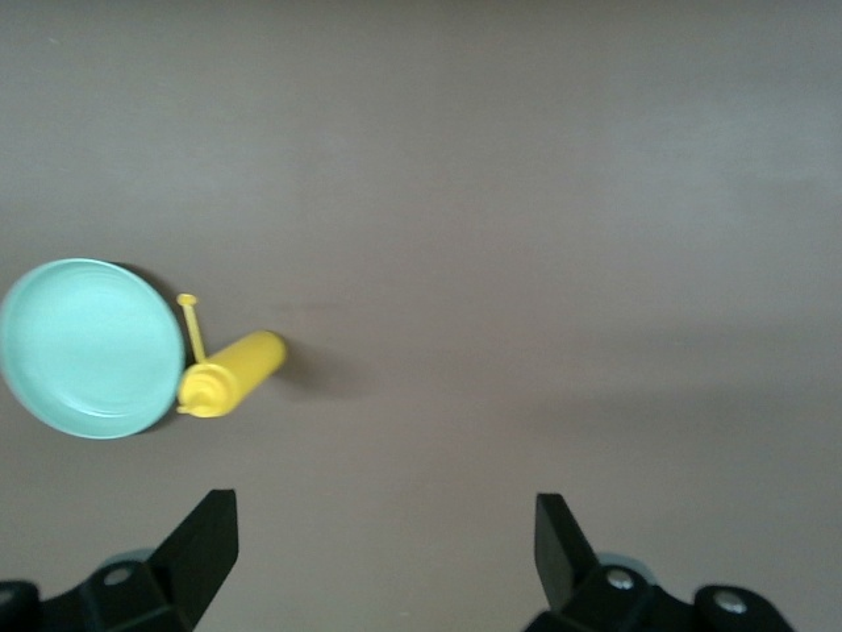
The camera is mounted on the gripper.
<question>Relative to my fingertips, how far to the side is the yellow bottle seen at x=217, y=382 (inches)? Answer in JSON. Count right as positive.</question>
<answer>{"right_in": -6.1}</answer>
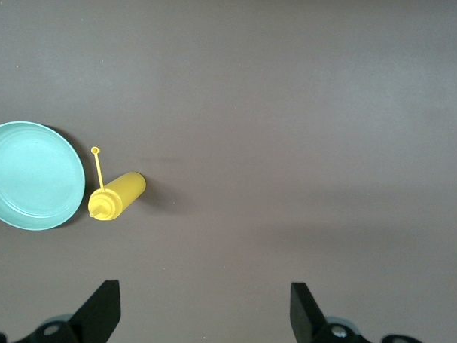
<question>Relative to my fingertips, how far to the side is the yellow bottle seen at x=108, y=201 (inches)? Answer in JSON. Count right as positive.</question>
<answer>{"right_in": -5.9}</answer>
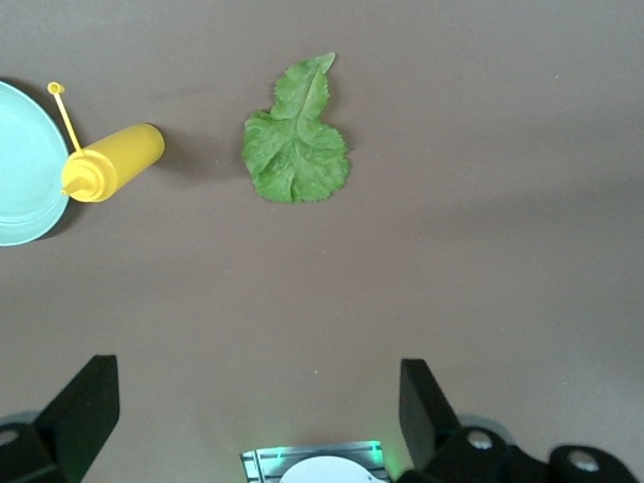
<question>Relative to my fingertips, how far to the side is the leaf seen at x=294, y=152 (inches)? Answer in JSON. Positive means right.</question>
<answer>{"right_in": 0.5}</answer>
